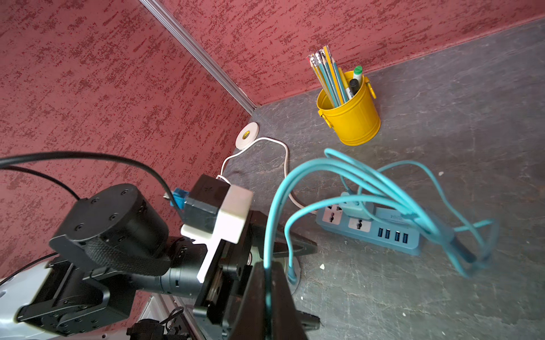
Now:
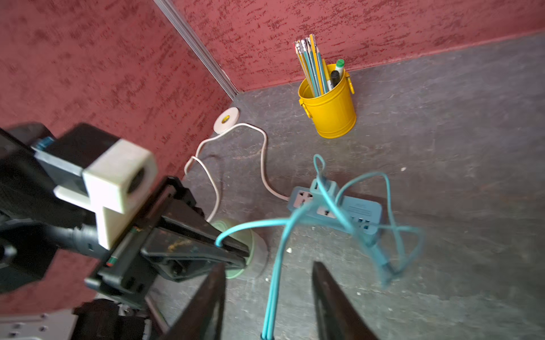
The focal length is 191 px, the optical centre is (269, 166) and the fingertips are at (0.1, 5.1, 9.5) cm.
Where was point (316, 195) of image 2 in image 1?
[346, 209]
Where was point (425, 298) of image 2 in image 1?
[485, 321]
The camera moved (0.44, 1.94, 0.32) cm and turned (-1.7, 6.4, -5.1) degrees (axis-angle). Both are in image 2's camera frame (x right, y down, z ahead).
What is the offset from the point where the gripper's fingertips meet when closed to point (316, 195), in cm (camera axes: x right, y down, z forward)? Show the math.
Same point in image 1: (346, 209)
Lens distortion: small, but non-square pixels can throw off triangulation
Estimated depth ≈ 31.3 cm
Right of the camera ≈ 7.8 cm
Down from the camera ≈ 4.5 cm
From the fingertips = (right, down, depth) - fingertips = (7.8, 4.5, 31.3) - (0.1, 5.1, 9.5) = (7.7, -0.6, 21.8) cm
Would closing now pinch that exact spot? no
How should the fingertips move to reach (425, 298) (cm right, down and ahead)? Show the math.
Same point in image 1: (485, 321)
Lens distortion: small
Corrected for the turn = (485, 321) rotated by (1.7, -6.4, 5.1) degrees = (426, 312)
Disparity in y = 312 - 298 = 14 px
Pixels from centre = 312 - 166 = 146 px
Depth = (focal length · move down - pixels from centre · move ahead) / disparity = (191 · 1.94 - 146 · 0.32) / 14 = (370.54 - 46.72) / 14 = 323.82 / 14 = 23.1 cm
Right of the camera ≈ 18.9 cm
Down from the camera ≈ 14.9 cm
From the fingertips = (right, down, depth) - fingertips = (18.9, 14.9, 23.1) - (0.1, 5.1, 9.5) = (18.8, 9.8, 13.6) cm
Would closing now pinch that exact spot? no
